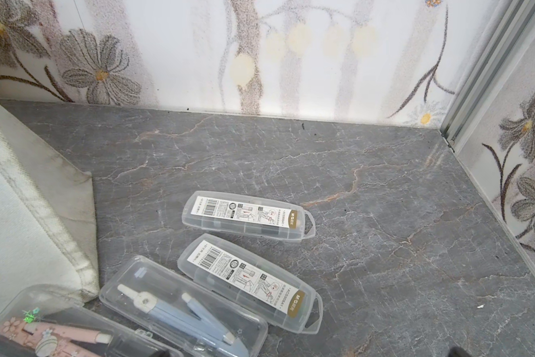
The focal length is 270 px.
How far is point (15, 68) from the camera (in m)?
0.38
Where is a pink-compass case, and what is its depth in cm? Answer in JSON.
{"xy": [79, 346], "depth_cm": 20.4}
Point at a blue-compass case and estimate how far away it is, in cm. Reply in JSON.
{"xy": [184, 315], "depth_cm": 23.4}
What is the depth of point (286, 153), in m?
0.40
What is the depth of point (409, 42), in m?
0.42
